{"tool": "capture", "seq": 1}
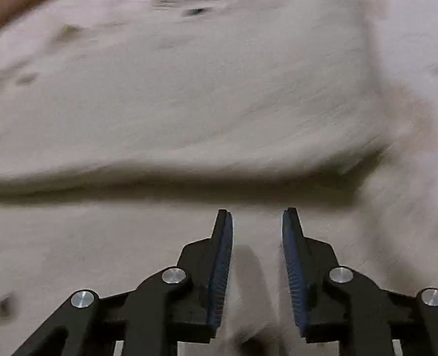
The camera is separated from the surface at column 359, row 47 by 16.5 centimetres.
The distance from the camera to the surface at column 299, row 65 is 18.0 centimetres.
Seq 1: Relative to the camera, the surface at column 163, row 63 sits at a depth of 23.8 centimetres.
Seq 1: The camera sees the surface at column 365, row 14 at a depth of 20.4 centimetres.
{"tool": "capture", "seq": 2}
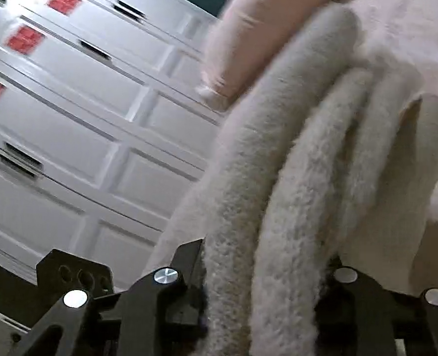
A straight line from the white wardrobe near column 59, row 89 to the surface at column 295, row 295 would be 167.7 centimetres long.
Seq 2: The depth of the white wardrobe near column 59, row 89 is 141.9 centimetres.
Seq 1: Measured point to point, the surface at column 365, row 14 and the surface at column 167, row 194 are 20.8 centimetres apart.
